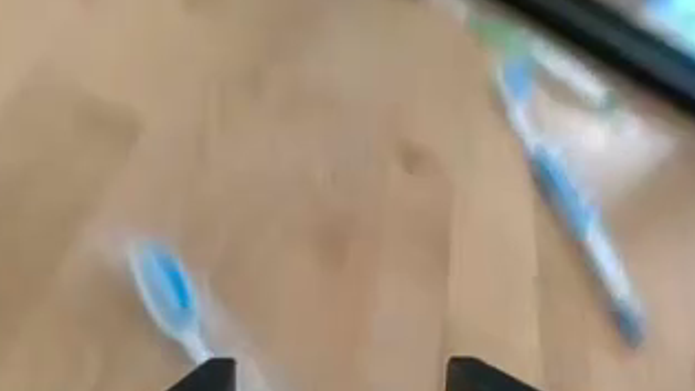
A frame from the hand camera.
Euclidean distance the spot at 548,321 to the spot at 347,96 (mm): 140
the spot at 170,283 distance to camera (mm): 232
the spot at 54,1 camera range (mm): 294
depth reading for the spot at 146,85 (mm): 289
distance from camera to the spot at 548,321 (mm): 318
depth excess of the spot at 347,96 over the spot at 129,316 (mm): 139
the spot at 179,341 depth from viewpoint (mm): 220
